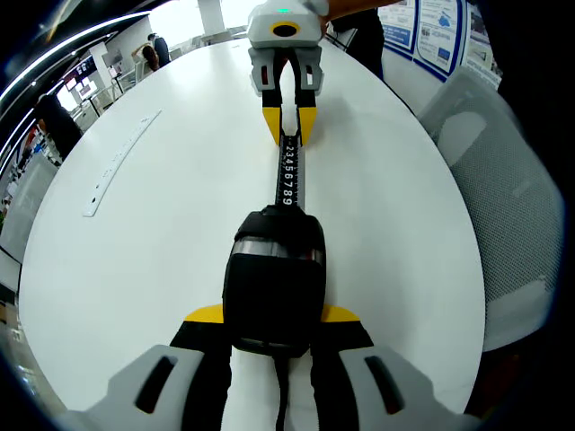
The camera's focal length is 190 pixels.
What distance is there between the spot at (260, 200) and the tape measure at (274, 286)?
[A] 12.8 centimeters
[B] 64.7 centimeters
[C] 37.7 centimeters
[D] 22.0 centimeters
[A] 12.8 centimeters
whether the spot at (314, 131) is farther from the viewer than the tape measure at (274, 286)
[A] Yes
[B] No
[A] Yes
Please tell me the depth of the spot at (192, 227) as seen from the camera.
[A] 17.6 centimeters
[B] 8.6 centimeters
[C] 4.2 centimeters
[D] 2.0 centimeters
[A] 17.6 centimeters
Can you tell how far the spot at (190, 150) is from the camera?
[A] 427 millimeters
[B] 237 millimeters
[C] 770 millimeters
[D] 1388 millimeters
[B] 237 millimeters
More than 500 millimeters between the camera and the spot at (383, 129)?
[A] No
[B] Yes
[A] No
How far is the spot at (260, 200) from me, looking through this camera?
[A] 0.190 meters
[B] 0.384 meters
[A] 0.190 meters
